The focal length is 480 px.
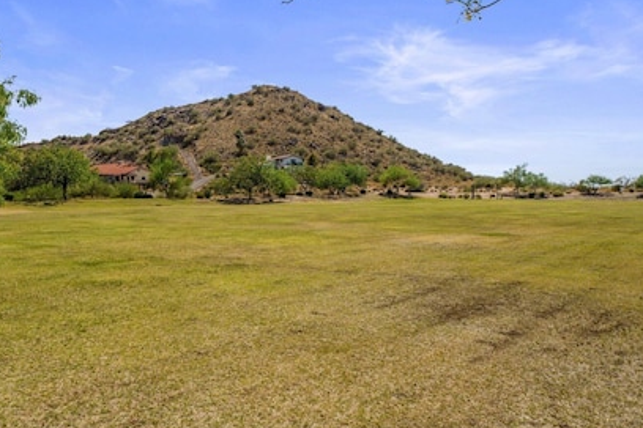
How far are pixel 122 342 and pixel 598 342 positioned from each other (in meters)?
10.7

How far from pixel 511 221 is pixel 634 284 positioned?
26150 mm

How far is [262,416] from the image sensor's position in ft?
24.5

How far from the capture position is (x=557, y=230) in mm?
34789

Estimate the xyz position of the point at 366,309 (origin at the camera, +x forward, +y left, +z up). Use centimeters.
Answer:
(1377, -123, -268)

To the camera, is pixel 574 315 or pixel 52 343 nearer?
pixel 52 343

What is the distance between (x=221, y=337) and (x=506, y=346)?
6.40 metres

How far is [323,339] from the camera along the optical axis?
11166mm

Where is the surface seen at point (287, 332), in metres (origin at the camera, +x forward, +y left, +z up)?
(11.56, 0.83, -2.83)

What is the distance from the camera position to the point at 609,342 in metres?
11.4

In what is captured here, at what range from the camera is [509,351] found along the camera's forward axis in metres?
10.7

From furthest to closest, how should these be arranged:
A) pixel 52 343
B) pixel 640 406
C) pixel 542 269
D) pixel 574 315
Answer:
pixel 542 269
pixel 574 315
pixel 52 343
pixel 640 406

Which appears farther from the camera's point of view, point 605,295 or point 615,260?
point 615,260

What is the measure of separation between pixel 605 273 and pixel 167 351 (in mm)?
16839

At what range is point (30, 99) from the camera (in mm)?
14631

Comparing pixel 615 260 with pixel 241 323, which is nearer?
pixel 241 323

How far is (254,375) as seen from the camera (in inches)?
355

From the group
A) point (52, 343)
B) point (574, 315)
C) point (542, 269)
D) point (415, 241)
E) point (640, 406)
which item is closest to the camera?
point (640, 406)

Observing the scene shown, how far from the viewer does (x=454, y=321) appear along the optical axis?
12839 mm

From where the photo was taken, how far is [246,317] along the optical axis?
12752mm

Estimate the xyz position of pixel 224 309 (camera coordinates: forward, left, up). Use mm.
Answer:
(13452, 2733, -2663)

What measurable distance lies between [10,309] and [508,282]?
15884mm

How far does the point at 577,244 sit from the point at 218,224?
2538 centimetres
